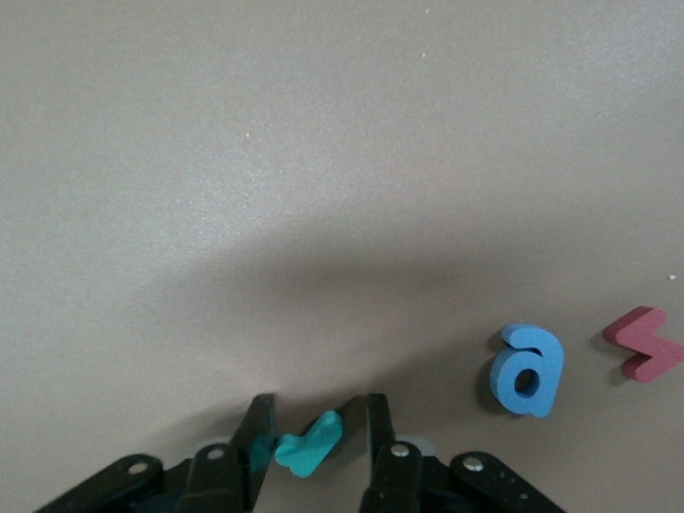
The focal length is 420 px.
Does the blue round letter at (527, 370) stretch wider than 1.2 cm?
yes
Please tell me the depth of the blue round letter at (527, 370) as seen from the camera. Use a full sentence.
Looking through the camera, the blue round letter at (527, 370) is about 16 cm away.
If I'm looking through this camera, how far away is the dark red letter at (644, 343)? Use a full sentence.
The range from the camera to the dark red letter at (644, 343) is 16 cm.
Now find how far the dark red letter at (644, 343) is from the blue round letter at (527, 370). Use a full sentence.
The Euclidean distance from the blue round letter at (527, 370) to the dark red letter at (644, 343) measures 4 cm.
